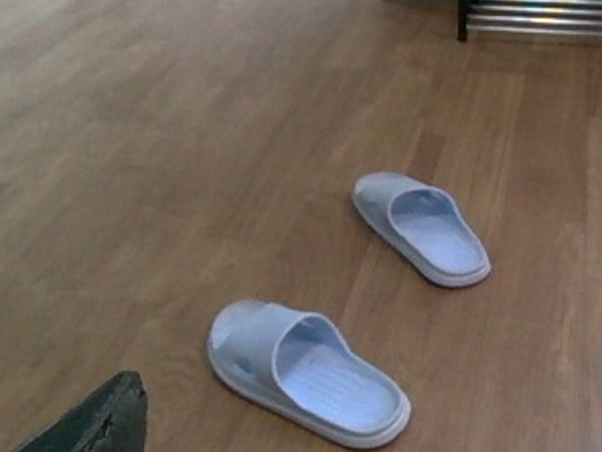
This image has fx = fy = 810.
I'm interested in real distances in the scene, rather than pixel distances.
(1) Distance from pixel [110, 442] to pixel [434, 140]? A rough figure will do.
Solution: around 4 feet
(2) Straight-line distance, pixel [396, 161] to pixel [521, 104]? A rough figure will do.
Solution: around 1 foot
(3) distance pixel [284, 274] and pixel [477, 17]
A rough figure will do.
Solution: around 3 feet
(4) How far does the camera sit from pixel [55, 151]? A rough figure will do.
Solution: around 4 feet
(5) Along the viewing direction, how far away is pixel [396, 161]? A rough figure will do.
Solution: around 4 feet
